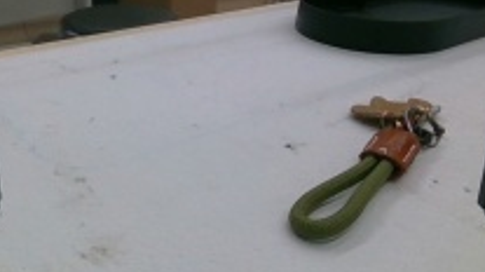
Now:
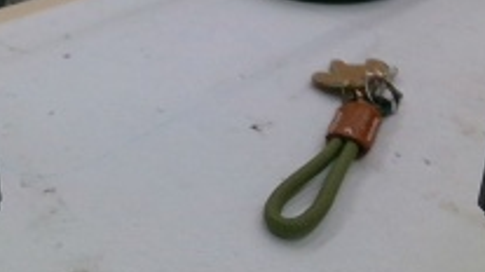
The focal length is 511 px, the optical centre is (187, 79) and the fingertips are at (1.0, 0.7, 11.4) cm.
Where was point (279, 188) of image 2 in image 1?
[307, 194]
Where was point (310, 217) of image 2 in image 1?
[336, 221]
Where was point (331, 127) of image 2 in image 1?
[366, 148]
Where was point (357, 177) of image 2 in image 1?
[390, 196]
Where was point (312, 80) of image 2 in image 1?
[351, 112]
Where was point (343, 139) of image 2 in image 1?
[377, 157]
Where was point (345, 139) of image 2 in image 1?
[379, 157]
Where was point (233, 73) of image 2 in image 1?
[272, 101]
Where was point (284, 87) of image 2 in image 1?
[322, 116]
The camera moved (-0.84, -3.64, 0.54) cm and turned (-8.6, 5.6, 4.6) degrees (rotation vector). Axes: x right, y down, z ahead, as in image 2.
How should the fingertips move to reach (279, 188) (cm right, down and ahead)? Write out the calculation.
Match in image 1: (307, 194)
Lens distortion: small
Corrected for the turn = (307, 194) rotated by (8.6, -5.6, -4.6) degrees = (259, 107)
Parallax in y = 107 - 188 = -81 px
Pixels from centre = 107 - 79 = 28 px
Depth = (focal length · move down - pixels from centre · move ahead) / parallax = (511 · (-3.64) - 28 · 0.54) / (-81) = (-1860.04 - 15.12) / (-81) = -1875.16 / (-81) = 23.2 cm
Right of the camera = (x - centre x) · depth / focal length = (279 - 187) · 23.2 / 511 = 4.2 cm
Down from the camera = (y - centre y) · depth / focal length = (188 - 79) · 23.2 / 511 = 4.9 cm
Offset = (right, down, depth) - fingertips = (4.2, 4.9, 23.2) - (1.0, 0.7, 11.4) = (3.2, 4.2, 11.8) cm
Between the fingers? no
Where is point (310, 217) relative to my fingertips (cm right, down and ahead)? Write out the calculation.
Match in image 1: (336, 221)
Lens distortion: small
Corrected for the turn = (336, 221) rotated by (8.6, -5.6, -4.6) degrees = (287, 129)
Parallax in y = 129 - 217 = -88 px
Pixels from centre = 129 - 79 = 50 px
Depth = (focal length · move down - pixels from centre · move ahead) / parallax = (511 · (-3.64) - 50 · 0.54) / (-88) = (-1860.04 - 27) / (-88) = -1887.04 / (-88) = 21.4 cm
Right of the camera = (x - centre x) · depth / focal length = (310 - 187) · 21.4 / 511 = 5.2 cm
Down from the camera = (y - centre y) · depth / focal length = (217 - 79) · 21.4 / 511 = 5.8 cm
Offset = (right, down, depth) - fingertips = (5.2, 5.8, 21.4) - (1.0, 0.7, 11.4) = (4.2, 5.1, 10.0) cm
Between the fingers? no
